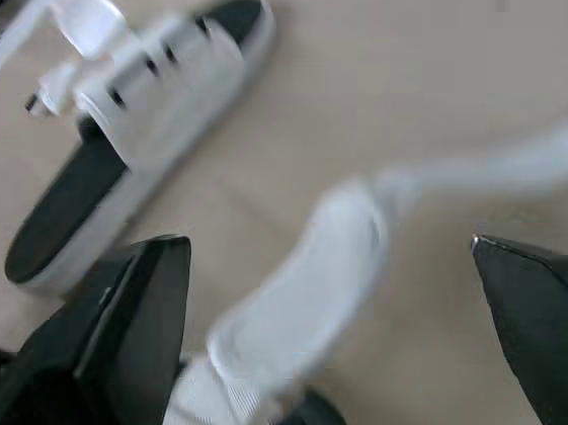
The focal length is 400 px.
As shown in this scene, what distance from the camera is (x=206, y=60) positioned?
24.4 centimetres

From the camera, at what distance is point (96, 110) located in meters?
0.224

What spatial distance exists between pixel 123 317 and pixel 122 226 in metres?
0.215

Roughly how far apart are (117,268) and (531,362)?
3.21 inches

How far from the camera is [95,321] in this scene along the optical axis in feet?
0.195

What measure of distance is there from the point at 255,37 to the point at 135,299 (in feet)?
0.777

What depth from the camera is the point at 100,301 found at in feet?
0.208

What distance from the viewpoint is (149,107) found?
9.34 inches

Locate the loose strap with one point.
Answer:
(309, 298)

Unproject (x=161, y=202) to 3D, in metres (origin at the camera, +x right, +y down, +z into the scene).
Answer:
(-0.082, -0.007, 0.266)

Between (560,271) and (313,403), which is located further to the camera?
(313,403)

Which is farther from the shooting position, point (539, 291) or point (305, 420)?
point (305, 420)

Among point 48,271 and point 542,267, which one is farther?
point 48,271

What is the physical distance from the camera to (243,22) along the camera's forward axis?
0.264 meters

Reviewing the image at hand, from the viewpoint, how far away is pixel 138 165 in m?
0.251

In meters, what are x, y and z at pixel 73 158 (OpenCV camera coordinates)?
(-0.158, -0.041, 0.294)

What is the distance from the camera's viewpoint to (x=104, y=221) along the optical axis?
253mm

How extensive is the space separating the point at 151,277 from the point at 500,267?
2.95 inches
